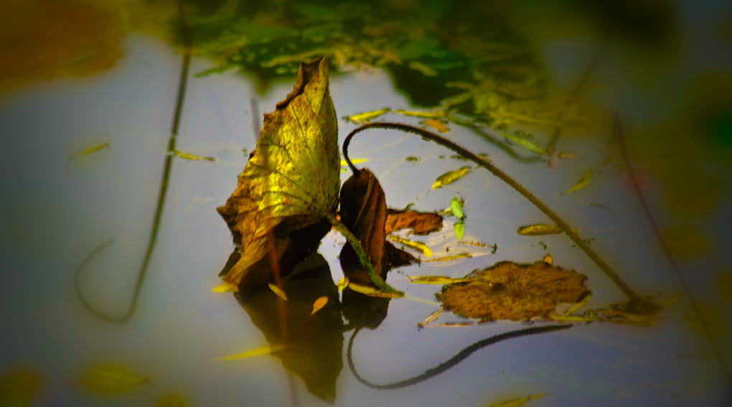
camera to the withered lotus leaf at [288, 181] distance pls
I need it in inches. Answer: 36.3
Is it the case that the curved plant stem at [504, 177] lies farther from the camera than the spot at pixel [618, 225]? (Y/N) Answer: N.
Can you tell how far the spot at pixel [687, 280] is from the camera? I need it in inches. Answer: 37.8
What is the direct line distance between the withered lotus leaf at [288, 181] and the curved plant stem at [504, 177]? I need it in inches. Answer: 9.4
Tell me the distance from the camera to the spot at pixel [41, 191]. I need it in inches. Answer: 45.1
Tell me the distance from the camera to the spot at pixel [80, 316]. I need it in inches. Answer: 36.6
